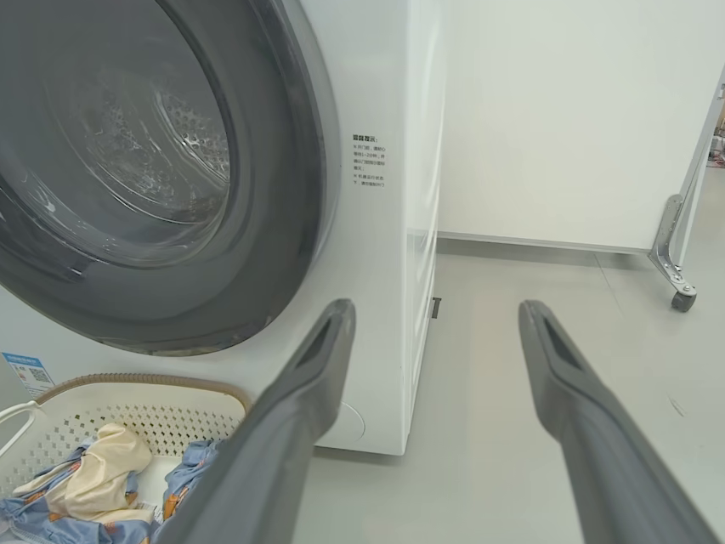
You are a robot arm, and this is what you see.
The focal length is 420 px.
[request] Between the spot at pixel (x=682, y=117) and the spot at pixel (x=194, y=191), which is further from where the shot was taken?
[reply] The spot at pixel (x=682, y=117).
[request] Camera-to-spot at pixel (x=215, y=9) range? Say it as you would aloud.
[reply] Twelve inches.
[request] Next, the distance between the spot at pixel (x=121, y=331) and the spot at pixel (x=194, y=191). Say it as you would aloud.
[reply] Seven inches.
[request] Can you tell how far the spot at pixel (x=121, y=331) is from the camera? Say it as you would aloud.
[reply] Nineteen inches.
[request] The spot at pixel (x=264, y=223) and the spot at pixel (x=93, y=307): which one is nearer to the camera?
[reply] The spot at pixel (x=264, y=223).
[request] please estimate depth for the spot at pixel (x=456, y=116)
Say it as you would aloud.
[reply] Thirty-seven inches.
